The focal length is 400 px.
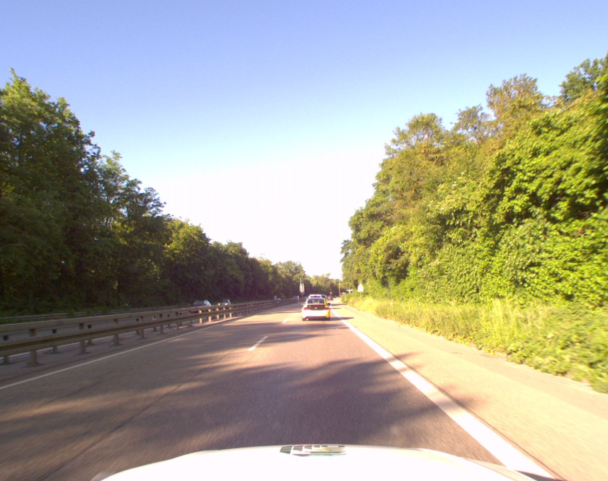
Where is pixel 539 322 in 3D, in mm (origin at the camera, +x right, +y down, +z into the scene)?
(5828, 2020, 9624)

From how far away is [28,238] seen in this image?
2747cm

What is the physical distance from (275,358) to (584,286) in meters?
9.23

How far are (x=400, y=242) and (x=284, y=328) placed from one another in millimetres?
17626

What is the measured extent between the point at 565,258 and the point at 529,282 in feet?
6.26

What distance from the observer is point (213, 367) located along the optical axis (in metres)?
8.42

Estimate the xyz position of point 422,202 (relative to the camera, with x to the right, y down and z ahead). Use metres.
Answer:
(6.57, -1.96, 22.49)

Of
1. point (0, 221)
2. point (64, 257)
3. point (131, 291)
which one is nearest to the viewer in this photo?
point (0, 221)

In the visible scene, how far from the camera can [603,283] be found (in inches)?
414

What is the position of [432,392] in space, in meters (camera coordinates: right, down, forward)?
(2.00, 2.32, 5.90)

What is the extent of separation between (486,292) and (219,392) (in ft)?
49.3

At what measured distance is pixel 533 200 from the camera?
1458cm

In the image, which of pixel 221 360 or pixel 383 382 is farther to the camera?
pixel 221 360

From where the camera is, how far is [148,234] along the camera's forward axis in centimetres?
5296

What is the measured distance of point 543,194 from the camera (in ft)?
41.5

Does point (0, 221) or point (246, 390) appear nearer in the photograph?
point (246, 390)

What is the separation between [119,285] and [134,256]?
417 cm

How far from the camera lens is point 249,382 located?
682 centimetres

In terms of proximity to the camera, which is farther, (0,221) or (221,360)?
(0,221)

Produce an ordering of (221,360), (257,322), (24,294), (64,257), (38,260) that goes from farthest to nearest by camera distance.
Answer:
(64,257)
(24,294)
(38,260)
(257,322)
(221,360)

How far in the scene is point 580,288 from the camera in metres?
11.5

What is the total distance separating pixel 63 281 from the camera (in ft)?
122

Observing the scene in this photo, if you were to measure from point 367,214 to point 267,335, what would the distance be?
90.1 feet
